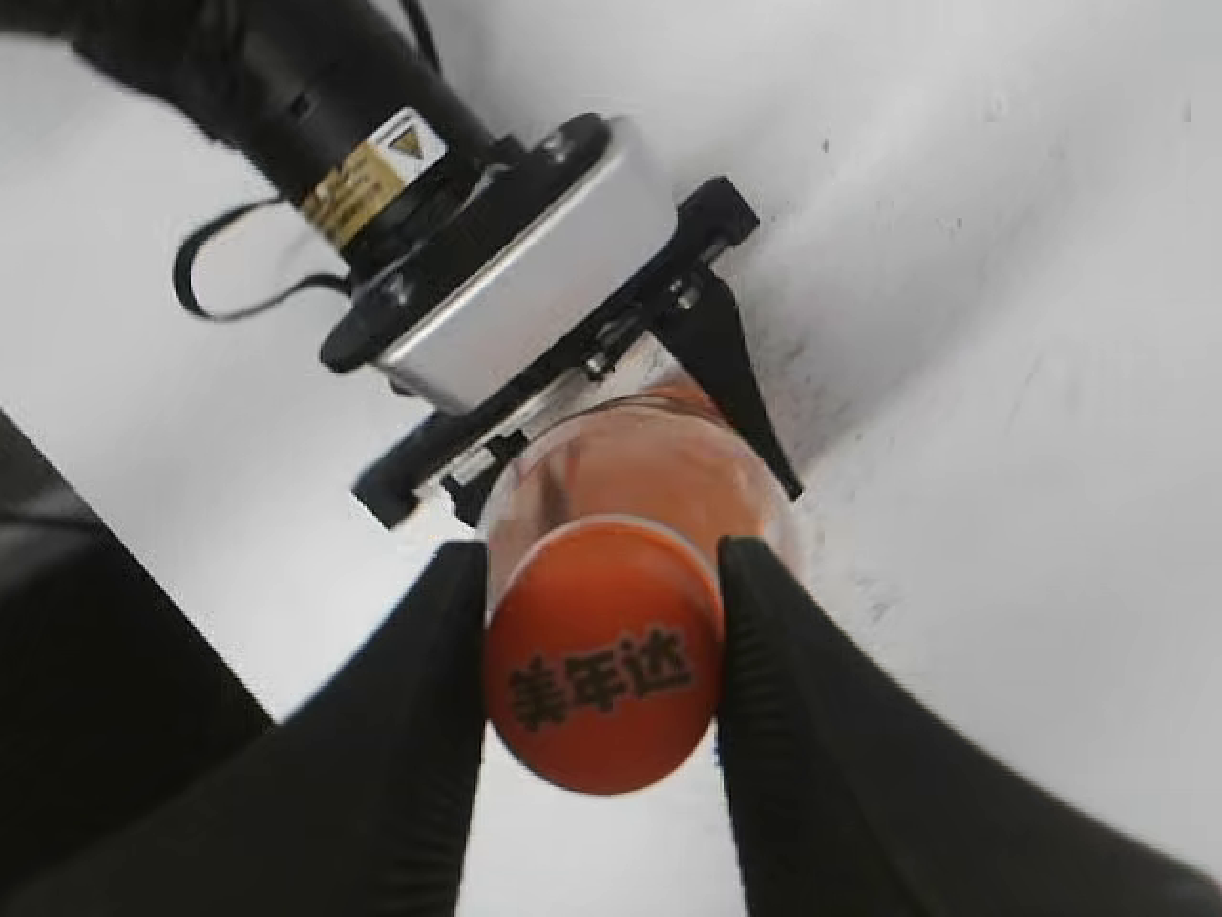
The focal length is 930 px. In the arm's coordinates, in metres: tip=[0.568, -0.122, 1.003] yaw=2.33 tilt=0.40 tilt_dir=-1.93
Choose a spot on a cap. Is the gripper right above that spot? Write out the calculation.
Cap: at (600, 681)
Going straight down, the gripper lands at: (606, 621)
Gap right in the picture ≈ 0.003 m
Gap up in the picture ≈ 0.000 m
Picture right, in the arm's axes = (cos(yaw), sin(yaw)) = (cos(2.33), sin(2.33)) = (-0.688, 0.725)
Picture up, in the arm's axes = (-sin(yaw), cos(yaw)) = (-0.725, -0.688)
Move = gap right · picture right + gap up · picture up = 0.003 · (-0.688, 0.725) + 0.000 · (-0.725, -0.688) = (-0.002, 0.002) m
Goal = tip + move = (0.568, -0.122) + (-0.002, 0.002) = (0.566, -0.120) m
Distance to move = √((-0.002)² + 0.002²) = 0.003 m
Lined up (within 0.02 m)? 0.003 < 0.02, so yes
